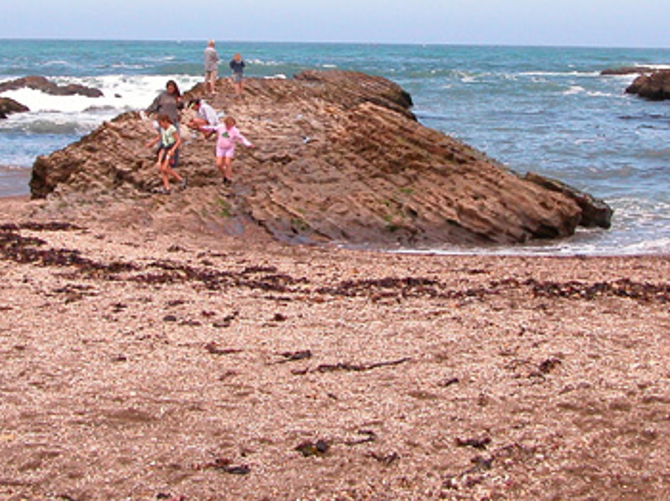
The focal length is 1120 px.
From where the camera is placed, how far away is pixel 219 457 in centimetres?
634

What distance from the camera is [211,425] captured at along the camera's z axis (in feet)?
22.4

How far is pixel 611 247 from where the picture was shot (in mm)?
17129

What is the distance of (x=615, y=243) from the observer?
689 inches

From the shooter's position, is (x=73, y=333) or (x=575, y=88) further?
(x=575, y=88)

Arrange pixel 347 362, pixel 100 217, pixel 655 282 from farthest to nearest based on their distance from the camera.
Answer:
pixel 100 217 → pixel 655 282 → pixel 347 362

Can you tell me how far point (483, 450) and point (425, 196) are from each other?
11.8 m

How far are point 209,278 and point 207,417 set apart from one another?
212 inches

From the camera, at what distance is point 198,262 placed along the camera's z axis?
44.6ft

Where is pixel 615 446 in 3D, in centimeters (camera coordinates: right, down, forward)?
(157, 109, 639)

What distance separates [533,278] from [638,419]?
6274 mm

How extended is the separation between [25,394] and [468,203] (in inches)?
451

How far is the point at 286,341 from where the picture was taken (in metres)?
9.03

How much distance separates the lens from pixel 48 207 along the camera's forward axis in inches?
702

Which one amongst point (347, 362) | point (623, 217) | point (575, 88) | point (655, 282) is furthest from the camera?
point (575, 88)

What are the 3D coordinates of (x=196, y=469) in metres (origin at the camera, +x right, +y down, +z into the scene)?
(-0.74, 1.16, 6.19)

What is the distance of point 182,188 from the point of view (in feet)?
58.7

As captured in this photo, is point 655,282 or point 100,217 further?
point 100,217

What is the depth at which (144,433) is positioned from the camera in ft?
22.0

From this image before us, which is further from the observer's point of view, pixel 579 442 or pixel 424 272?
pixel 424 272

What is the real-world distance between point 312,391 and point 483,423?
1269 mm

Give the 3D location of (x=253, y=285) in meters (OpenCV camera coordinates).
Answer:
(-0.86, 0.36, 11.93)

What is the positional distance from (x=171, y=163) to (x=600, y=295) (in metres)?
8.77
